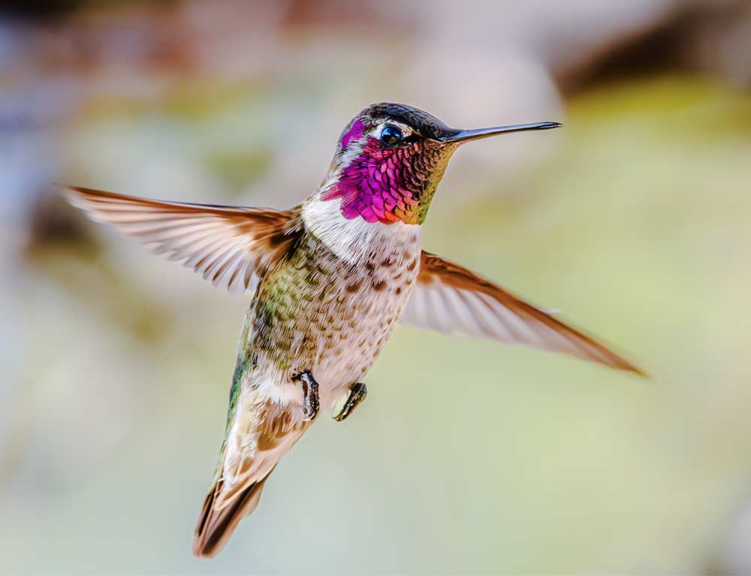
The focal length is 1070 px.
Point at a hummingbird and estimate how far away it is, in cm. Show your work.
Position in the image: (331, 292)
Edge pixels: (196, 526), (556, 125)
Apparent size = sqrt((556 - 196)^2 + (526 - 125)^2) = 539 px
True size ≈ 9.3 cm
Distance = focal length * true size / apparent size = 1070 * 9.3 / 539 = 18.5 cm
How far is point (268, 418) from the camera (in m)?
0.194
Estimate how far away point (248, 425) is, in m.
0.196
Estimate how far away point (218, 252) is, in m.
0.189
